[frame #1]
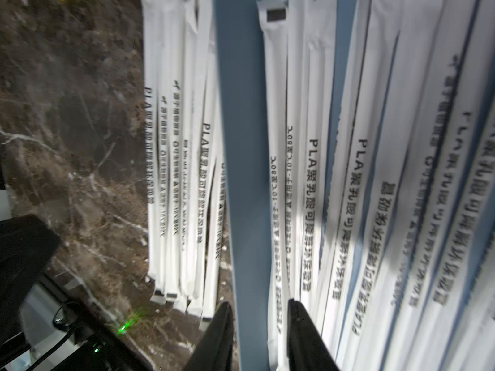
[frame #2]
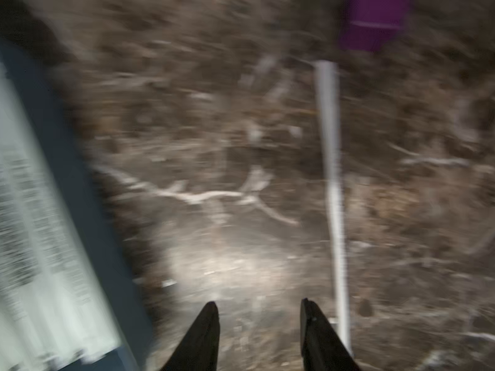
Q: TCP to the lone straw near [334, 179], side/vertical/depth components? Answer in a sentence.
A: Move the gripper 5.9 cm to the right, 2.1 cm up and 8.8 cm forward.
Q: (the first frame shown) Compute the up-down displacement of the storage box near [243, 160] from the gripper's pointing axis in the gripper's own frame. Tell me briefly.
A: 5.3 cm up in the tool frame.
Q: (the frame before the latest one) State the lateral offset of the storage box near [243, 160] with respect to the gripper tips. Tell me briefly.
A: Should be 0.8 cm to the left.
